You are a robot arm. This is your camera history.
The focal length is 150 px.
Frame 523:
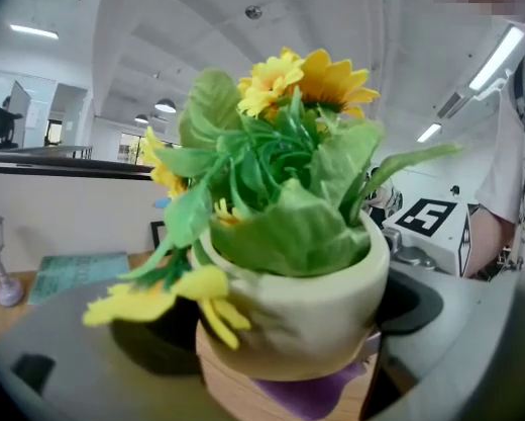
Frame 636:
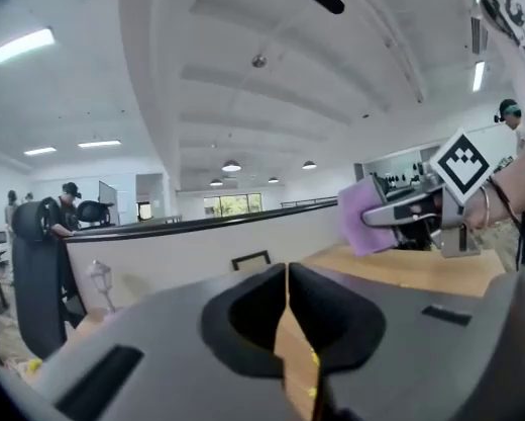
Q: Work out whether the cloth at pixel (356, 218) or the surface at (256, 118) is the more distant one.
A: The surface at (256, 118).
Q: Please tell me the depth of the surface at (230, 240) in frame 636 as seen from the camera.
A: About 0.59 m.
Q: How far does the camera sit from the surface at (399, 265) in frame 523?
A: About 0.11 m.
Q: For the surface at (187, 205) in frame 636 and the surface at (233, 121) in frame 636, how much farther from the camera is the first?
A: About 1.51 m.
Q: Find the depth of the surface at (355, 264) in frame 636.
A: About 0.56 m.
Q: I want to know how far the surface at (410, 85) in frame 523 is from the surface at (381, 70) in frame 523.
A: About 0.80 m.
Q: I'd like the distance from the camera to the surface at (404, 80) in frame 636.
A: About 1.78 m.
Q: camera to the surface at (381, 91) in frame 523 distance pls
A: About 1.93 m.
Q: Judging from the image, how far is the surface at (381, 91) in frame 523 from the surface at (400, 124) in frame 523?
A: About 1.86 m.
